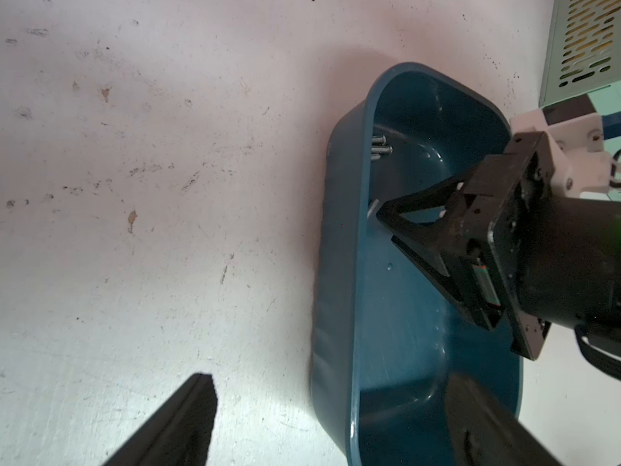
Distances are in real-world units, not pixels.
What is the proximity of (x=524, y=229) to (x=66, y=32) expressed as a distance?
9.55 inches

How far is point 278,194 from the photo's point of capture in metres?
0.211

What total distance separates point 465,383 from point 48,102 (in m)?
0.205

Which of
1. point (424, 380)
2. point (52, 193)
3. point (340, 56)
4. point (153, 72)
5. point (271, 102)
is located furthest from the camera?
point (424, 380)

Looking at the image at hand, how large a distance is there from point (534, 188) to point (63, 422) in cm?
24.6

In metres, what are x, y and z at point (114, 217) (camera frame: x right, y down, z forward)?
(-0.100, -0.008, 0.168)

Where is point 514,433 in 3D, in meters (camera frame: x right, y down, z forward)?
(0.044, 0.040, 0.068)

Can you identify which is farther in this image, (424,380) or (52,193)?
(424,380)

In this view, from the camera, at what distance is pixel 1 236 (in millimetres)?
148

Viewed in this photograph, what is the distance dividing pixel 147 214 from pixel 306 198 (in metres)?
0.098

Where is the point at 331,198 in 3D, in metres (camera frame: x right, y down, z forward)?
(0.015, -0.023, 0.213)

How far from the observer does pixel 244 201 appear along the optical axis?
20.1cm

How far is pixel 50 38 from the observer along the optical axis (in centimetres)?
15.5

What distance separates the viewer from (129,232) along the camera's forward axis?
6.73 inches

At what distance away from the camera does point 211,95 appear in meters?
0.191

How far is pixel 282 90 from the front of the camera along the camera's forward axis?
21.4cm

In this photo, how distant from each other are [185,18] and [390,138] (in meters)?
0.165

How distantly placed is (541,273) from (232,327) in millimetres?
166

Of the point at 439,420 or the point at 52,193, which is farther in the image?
the point at 439,420

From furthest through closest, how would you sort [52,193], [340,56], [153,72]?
[340,56] → [153,72] → [52,193]

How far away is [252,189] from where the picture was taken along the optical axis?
0.666 ft

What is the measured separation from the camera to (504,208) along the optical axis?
0.443 ft

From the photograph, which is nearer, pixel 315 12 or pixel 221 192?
pixel 221 192
